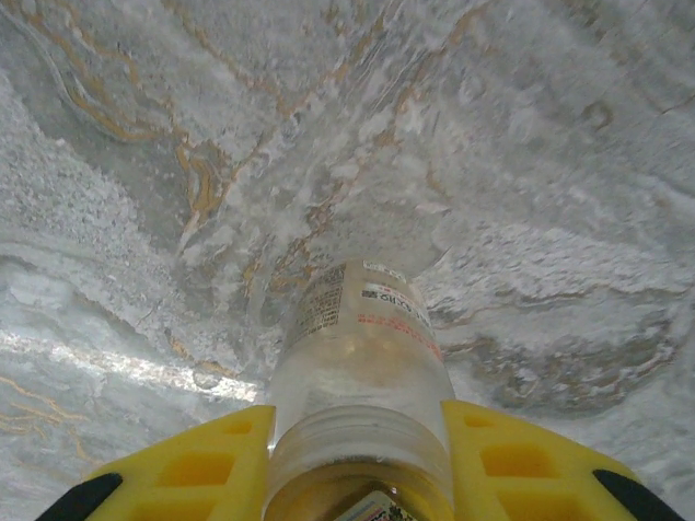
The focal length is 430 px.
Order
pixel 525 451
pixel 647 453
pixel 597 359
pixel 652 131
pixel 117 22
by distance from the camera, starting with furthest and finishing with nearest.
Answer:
pixel 647 453 → pixel 597 359 → pixel 652 131 → pixel 117 22 → pixel 525 451

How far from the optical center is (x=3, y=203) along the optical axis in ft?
0.570

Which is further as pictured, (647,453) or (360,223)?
(647,453)

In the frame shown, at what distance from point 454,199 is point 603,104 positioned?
8.0 cm

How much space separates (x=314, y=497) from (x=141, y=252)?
0.490ft

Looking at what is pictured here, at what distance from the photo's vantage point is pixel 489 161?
0.193m

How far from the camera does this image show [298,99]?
17.7cm

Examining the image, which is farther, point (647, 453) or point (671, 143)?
point (647, 453)

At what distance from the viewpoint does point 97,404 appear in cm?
20.1

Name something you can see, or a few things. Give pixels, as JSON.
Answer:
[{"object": "clear bottle", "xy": [359, 338]}]

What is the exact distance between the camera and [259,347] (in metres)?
0.203

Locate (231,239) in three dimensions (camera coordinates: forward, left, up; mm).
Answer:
(188, 51, 9)

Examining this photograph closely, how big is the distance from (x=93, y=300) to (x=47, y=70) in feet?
0.309

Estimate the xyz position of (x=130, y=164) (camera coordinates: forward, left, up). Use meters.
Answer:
(0.176, 0.089, 0.040)

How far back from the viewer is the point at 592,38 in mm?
184

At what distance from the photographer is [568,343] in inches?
8.78

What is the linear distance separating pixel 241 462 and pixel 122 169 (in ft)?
0.490

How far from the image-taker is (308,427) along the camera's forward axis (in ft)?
0.257
